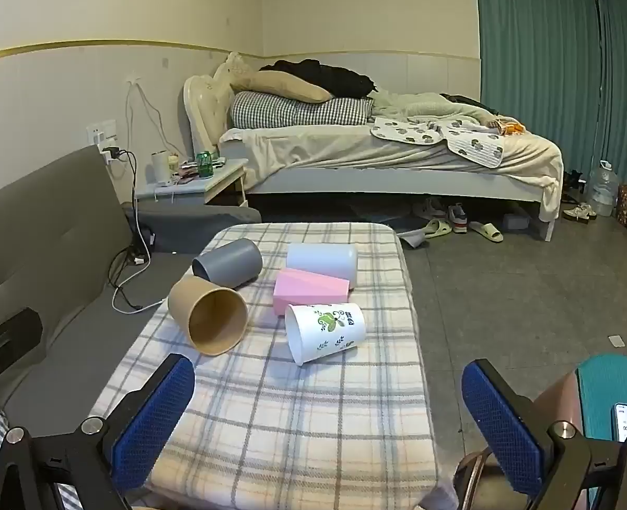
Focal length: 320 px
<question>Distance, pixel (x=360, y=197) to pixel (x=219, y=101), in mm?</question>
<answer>around 1112 millimetres</answer>
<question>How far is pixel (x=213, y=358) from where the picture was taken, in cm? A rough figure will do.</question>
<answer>around 39 centimetres</answer>
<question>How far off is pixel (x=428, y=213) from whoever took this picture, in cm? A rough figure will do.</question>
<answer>around 187 centimetres</answer>
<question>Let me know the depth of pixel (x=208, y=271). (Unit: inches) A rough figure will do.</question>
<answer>around 18 inches</answer>
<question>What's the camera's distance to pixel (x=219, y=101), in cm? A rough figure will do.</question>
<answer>around 178 centimetres</answer>
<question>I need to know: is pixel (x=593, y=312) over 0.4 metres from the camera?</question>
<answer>yes</answer>
